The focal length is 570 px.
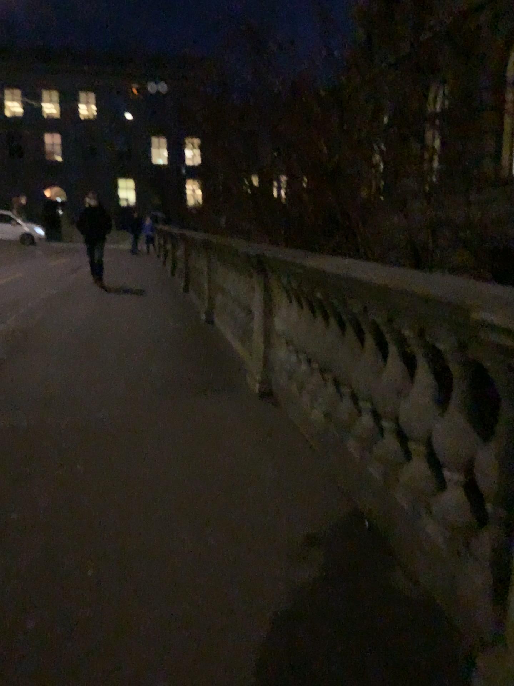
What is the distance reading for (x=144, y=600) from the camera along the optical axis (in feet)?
6.73

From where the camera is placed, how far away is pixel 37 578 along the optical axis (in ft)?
7.18

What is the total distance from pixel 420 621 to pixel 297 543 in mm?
614

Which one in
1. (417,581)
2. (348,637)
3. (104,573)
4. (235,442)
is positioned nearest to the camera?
(348,637)

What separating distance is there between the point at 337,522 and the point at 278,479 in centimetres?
53

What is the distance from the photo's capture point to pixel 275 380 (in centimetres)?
415

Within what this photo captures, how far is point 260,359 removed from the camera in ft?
14.7

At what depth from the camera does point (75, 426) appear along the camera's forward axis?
3.80m

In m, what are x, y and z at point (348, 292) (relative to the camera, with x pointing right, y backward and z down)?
(0.41, -2.58, -0.19)

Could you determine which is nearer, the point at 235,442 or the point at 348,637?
the point at 348,637

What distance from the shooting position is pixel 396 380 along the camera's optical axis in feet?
7.83

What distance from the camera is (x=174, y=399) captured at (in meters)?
4.29

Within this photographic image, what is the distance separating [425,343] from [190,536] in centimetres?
128

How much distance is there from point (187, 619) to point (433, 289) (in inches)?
54.3

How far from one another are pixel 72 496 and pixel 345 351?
5.09ft

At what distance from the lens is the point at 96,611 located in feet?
6.55

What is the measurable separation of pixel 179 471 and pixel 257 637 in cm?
133

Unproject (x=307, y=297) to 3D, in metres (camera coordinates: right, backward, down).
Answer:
(0.31, -3.43, -0.23)

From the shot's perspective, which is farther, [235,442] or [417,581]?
[235,442]

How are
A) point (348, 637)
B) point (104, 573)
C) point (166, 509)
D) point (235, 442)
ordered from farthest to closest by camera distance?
point (235, 442) → point (166, 509) → point (104, 573) → point (348, 637)

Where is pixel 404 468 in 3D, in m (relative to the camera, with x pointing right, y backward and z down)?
(0.60, -2.33, 0.54)

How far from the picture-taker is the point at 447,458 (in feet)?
6.70
